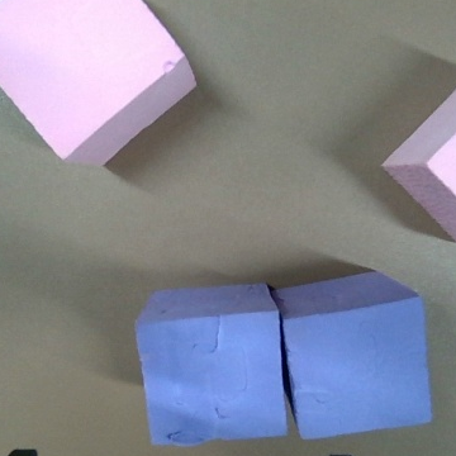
Query: Give your best guess for how wide the purple block at pixel (x=355, y=332) is.
Result: About 5.9 cm
Query: the depth at the purple block at pixel (x=355, y=332)?
Result: About 21.0 cm
